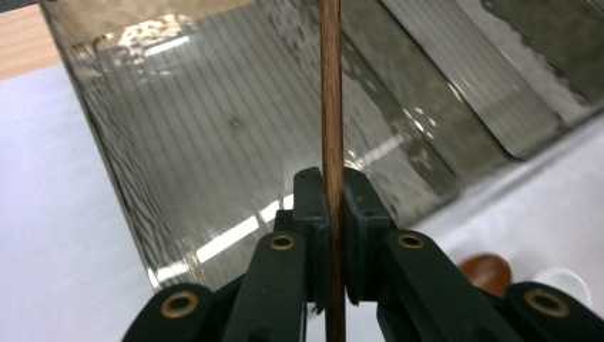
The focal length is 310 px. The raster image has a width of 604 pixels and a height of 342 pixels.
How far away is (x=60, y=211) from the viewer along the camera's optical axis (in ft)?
0.68

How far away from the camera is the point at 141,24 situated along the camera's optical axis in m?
0.27

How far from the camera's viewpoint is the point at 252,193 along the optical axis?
0.22 m

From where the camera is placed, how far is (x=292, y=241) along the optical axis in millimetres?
72

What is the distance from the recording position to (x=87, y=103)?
0.16 metres

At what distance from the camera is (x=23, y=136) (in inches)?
8.75

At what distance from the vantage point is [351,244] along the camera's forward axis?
83mm

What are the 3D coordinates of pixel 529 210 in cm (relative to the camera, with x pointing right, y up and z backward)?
(18.1, -3.1, -24.4)

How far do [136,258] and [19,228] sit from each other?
0.256 feet

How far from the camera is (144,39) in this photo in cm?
26.2

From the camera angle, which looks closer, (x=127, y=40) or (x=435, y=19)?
(x=127, y=40)

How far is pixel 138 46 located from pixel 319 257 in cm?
26.4

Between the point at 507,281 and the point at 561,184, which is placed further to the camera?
the point at 561,184

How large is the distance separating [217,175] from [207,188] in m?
0.01

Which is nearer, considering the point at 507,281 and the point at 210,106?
the point at 507,281

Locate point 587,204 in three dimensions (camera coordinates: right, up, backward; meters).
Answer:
(0.235, -0.027, -0.252)

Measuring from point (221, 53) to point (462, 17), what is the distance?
9.55 inches

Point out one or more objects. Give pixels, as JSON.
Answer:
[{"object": "chopstick", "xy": [329, 86]}]
